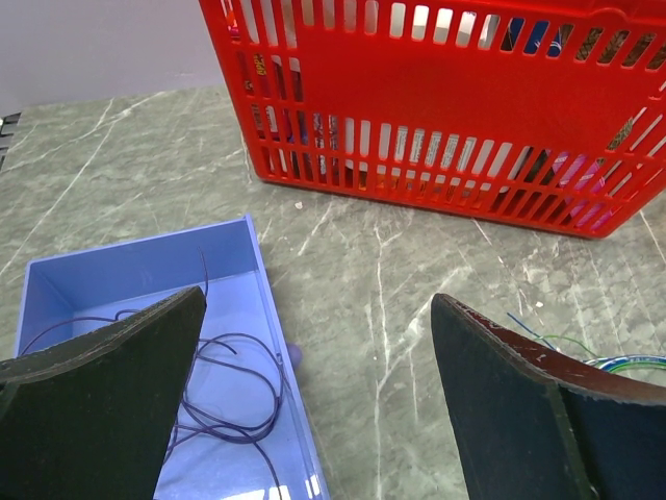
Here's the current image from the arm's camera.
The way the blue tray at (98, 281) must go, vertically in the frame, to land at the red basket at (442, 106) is up.
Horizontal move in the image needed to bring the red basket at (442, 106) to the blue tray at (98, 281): left.
